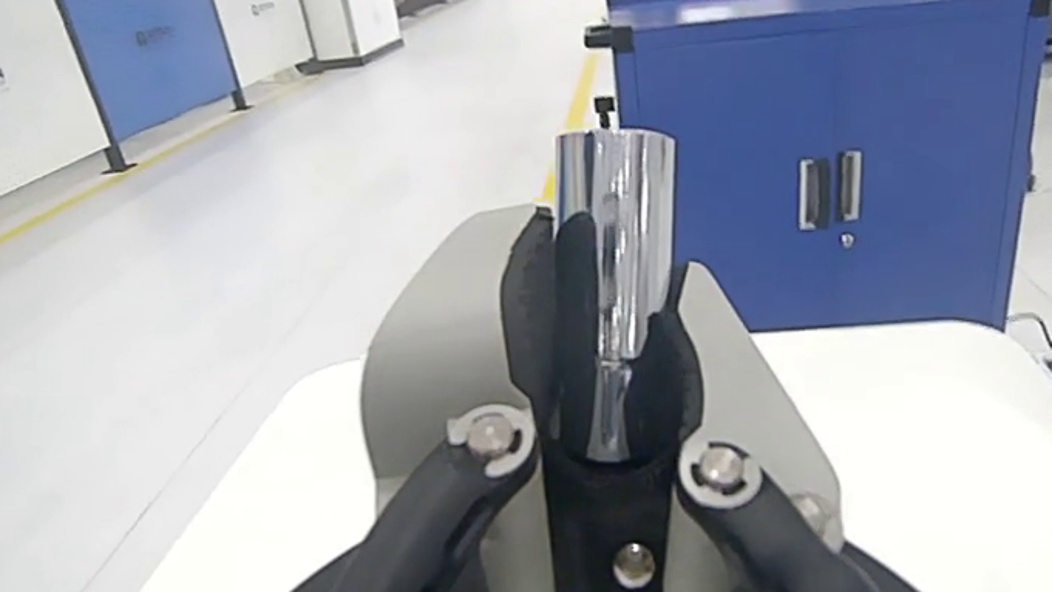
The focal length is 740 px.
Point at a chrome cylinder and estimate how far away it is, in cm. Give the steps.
Pixel: (618, 178)
Edges: (615, 129), (615, 462)
Apparent size = 462 − 129 = 333 px
Physical size ≈ 5.1 cm
Distance from the camera = focal length × physical size ÷ apparent size = 740 × 5.1 ÷ 333 = 11.3 cm
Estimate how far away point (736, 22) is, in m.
1.042
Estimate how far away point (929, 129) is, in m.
1.106
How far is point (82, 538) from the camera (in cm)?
139.2
